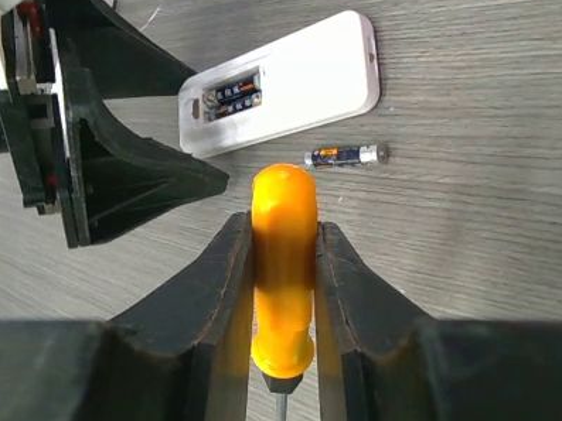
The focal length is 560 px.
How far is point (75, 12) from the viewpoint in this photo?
0.886ft

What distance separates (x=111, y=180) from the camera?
261mm

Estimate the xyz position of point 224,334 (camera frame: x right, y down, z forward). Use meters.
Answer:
(-0.007, 0.016, 0.073)

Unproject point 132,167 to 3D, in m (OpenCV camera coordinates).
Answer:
(-0.069, -0.020, 0.258)

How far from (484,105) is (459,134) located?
0.016 m

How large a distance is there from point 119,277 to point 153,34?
0.563ft

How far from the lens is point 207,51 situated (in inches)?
13.50

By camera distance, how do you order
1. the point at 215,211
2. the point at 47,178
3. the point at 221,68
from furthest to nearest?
1. the point at 215,211
2. the point at 221,68
3. the point at 47,178

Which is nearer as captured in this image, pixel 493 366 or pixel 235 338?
pixel 493 366

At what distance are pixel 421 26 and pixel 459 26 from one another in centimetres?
1.9

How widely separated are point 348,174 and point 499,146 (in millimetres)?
73

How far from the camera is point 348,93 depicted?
0.248 meters

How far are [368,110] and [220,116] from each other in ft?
0.287

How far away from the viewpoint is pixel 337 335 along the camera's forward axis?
0.245 ft

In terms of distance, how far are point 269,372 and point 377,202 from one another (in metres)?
0.113

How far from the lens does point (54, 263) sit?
45.4cm

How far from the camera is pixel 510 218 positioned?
215 mm

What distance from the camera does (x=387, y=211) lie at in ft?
0.825

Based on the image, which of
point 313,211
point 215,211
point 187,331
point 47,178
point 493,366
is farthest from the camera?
point 215,211

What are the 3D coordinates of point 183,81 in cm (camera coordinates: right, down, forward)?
(-5.9, -7.9, 33.2)

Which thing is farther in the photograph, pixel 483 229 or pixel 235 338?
pixel 483 229

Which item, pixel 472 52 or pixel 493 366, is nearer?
pixel 493 366

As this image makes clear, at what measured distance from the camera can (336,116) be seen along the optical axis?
25.5 centimetres
